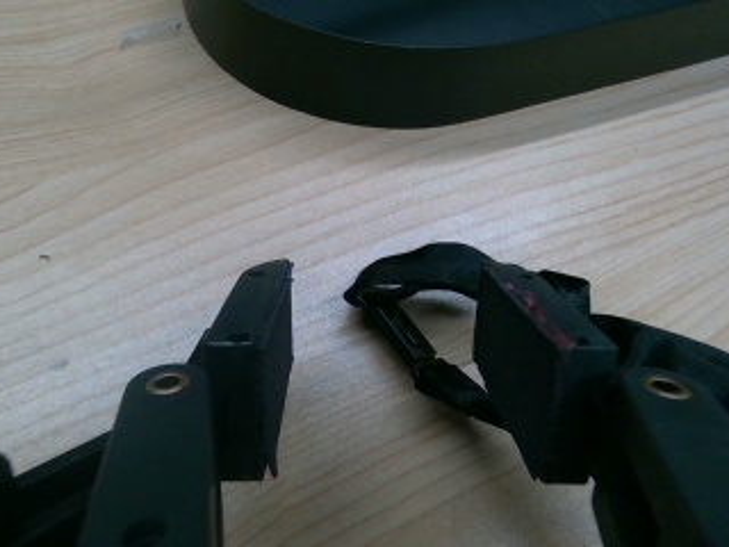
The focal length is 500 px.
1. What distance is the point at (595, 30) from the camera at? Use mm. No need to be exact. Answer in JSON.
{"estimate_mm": 151}
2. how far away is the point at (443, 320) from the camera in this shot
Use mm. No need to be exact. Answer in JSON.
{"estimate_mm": 129}
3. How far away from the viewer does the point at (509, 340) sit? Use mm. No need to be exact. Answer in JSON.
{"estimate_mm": 85}
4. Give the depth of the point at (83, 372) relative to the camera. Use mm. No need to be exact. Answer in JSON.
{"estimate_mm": 111}
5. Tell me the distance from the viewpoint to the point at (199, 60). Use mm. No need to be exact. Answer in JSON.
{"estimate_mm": 166}
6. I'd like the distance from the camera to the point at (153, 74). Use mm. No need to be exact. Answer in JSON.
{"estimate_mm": 161}
